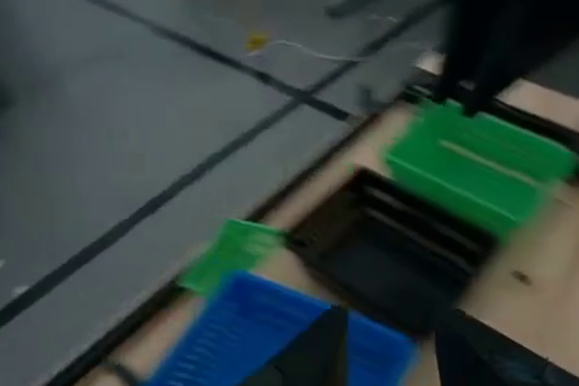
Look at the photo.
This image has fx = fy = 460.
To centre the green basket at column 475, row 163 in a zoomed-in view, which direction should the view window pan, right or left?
right
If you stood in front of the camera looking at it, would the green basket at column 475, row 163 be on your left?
yes
